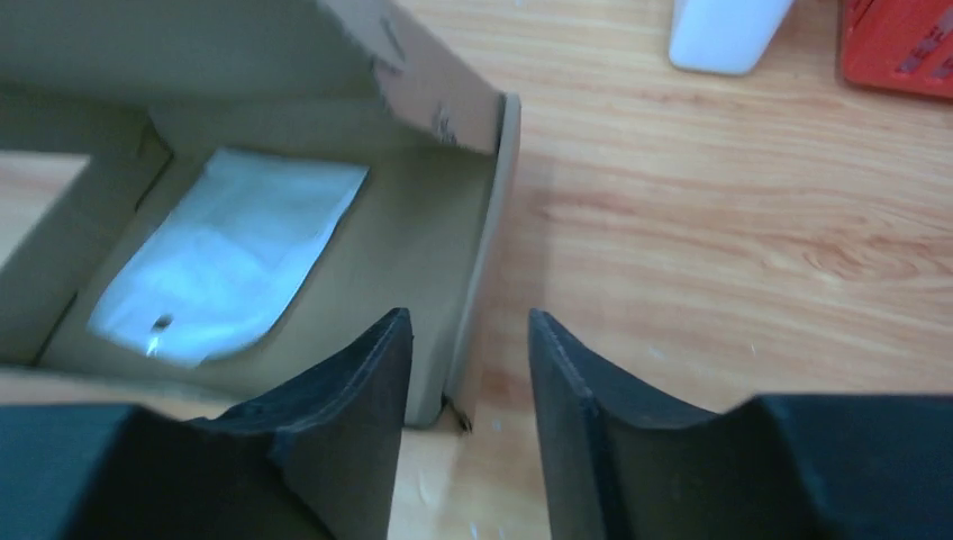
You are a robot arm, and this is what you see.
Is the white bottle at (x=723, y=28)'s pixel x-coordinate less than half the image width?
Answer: no
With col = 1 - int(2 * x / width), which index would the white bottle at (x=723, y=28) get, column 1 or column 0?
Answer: column 0
